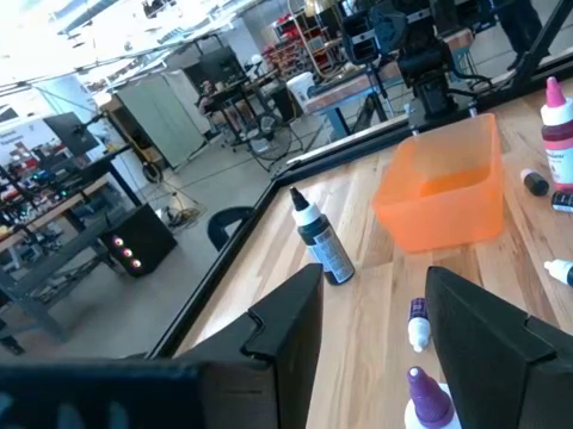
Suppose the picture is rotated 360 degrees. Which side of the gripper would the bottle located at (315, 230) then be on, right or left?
left

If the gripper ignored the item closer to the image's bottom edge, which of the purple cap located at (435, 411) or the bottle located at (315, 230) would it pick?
the bottle

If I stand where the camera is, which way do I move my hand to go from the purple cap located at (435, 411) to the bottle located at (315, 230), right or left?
left

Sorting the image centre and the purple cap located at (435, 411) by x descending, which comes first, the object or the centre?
the object

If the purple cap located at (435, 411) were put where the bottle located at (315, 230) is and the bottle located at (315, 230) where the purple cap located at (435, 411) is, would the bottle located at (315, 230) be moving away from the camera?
no

